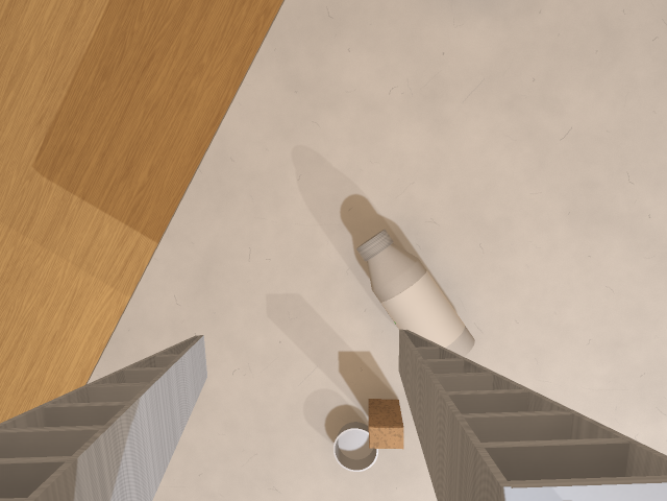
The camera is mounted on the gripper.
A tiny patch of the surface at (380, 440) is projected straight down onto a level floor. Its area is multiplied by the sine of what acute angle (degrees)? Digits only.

90

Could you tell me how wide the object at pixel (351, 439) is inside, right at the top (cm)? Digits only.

4

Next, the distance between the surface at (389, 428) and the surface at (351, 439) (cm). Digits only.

7

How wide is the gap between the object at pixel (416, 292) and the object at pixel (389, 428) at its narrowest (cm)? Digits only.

4

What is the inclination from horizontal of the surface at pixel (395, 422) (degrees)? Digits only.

88

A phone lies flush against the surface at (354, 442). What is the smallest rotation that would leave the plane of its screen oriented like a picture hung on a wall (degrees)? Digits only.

90

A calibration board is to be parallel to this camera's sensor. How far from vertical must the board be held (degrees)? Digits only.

84

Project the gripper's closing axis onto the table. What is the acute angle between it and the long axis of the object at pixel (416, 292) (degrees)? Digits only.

56

